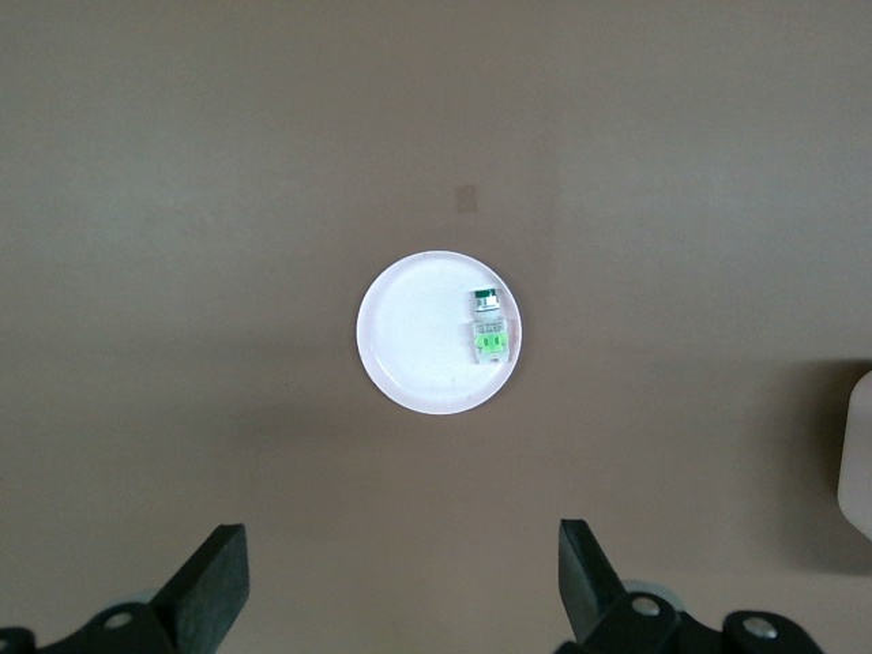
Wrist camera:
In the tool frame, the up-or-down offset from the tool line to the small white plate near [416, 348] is 0.6 cm up.
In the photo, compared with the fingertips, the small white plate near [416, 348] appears higher.
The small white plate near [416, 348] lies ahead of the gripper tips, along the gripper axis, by 44.7 cm.
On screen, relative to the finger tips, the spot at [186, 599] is lower.
